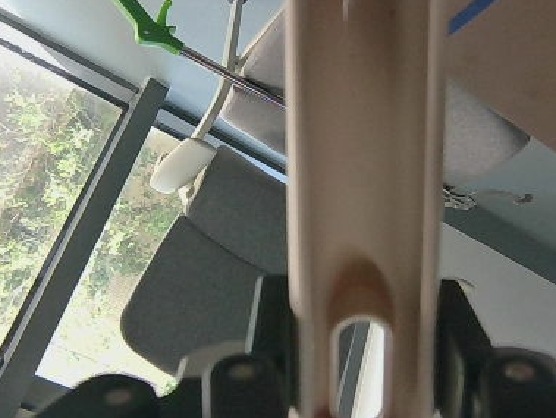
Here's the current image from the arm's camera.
Query: Less than 10 centimetres between the lens and the spot at pixel 286,380? (Y/N)
Result: N
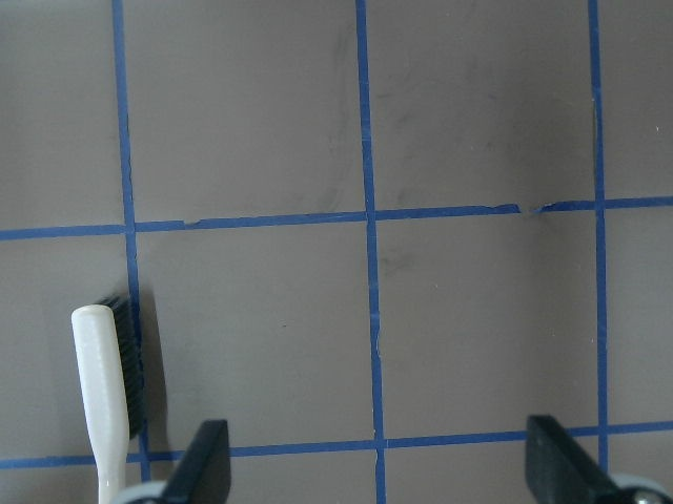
Query: Less than 20 centimetres between the lens and the spot at pixel 626,251? (Y/N)
Result: N
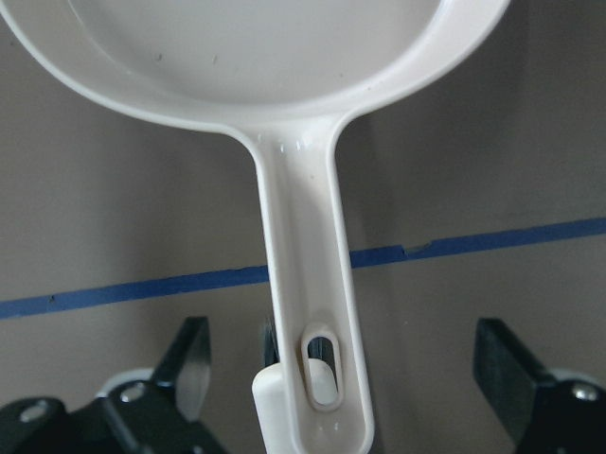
Query: Less than 20 centimetres between the lens and the spot at pixel 158,369? (Y/N)
Result: Y
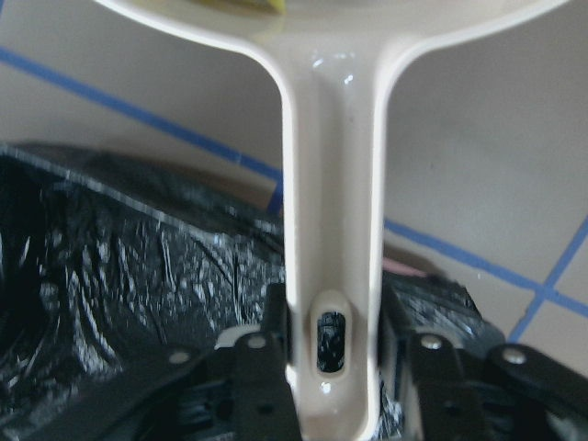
Query: Less than 20 centimetres between the lens and the spot at pixel 215,357? (Y/N)
Result: Y
